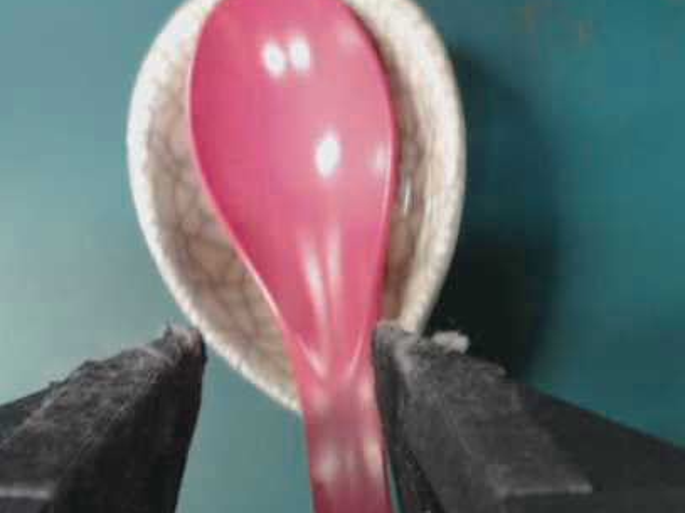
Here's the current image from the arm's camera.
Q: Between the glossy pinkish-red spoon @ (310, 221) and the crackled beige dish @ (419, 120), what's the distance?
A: Somewhere around 2.7 cm.
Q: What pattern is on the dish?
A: A network of fine cracks
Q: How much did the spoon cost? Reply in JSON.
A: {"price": null, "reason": "The photo doesn't show what the spoon cost."}
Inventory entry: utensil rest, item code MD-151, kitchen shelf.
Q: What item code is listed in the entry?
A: The item code listed is MD-151.
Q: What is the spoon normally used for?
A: Eating or serving food
